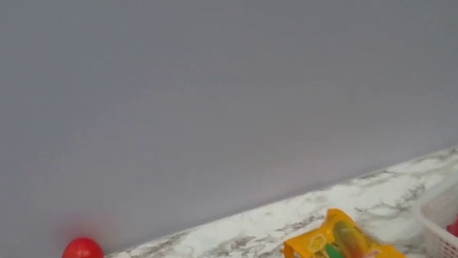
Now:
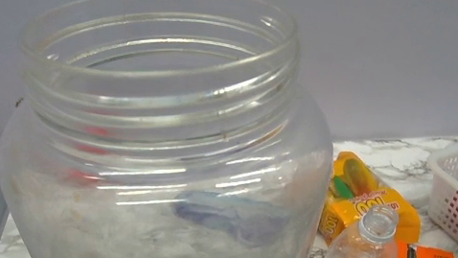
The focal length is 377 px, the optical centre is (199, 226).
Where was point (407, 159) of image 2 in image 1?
[397, 192]
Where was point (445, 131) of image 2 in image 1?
[428, 150]
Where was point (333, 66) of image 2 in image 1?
[301, 131]
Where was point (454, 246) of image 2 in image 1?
out of view
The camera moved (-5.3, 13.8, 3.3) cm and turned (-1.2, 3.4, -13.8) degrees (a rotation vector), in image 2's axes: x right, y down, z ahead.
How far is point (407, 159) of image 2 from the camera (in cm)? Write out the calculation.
Same point in image 1: (397, 192)
Lens distortion: small
Without the rotation = (397, 192) rotated by (1.2, -3.4, 13.8) degrees = (373, 229)
Disparity in y = 229 - 159 = 70 px
Pixels from centre = 229 - 226 = 3 px
Depth = (focal length × move down - pixels from centre × move ahead) / disparity = (377 × 13.8 - 3 × 3.3) / 70 = (5202.6 - 9.9) / 70 = 5192.7 / 70 = 74.2 cm
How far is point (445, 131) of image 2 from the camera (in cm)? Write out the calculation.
Same point in image 1: (428, 150)
Lens distortion: small
Without the rotation = (428, 150) rotated by (1.2, -3.4, 13.8) degrees = (411, 197)
Disparity in y = 197 - 131 = 66 px
Pixels from centre = 197 - 226 = -29 px
Depth = (focal length × move down - pixels from centre × move ahead) / disparity = (377 × 13.8 - (-29) × 3.3) / 66 = (5202.6 - (-95.7)) / 66 = 5298.3 / 66 = 80.3 cm
